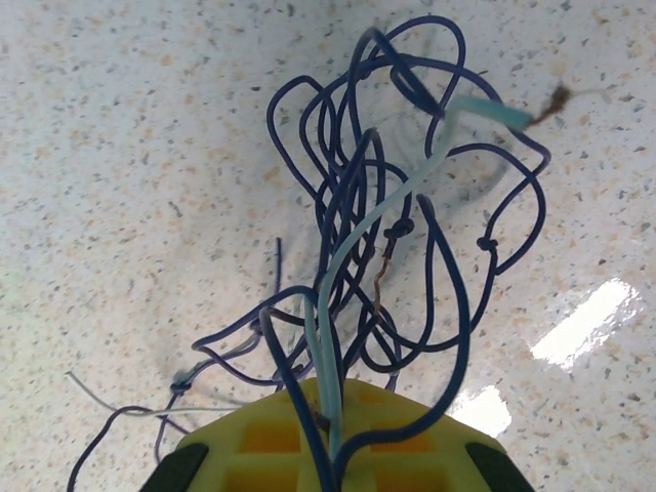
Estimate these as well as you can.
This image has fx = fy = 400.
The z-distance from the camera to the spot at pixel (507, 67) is 12.1 cm.
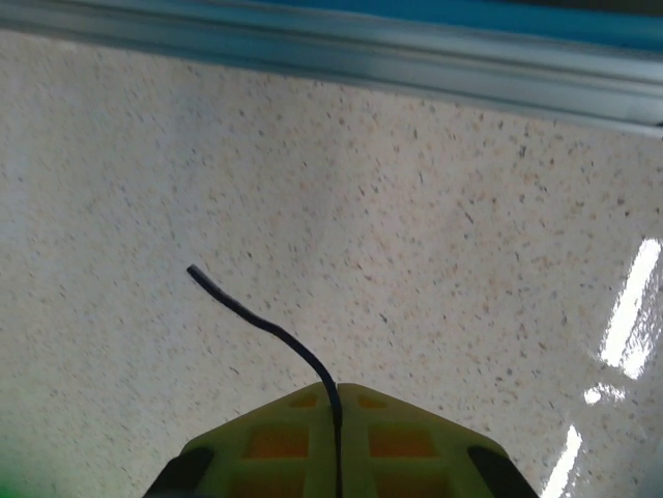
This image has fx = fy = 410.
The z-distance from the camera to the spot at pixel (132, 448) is 33.9 cm.
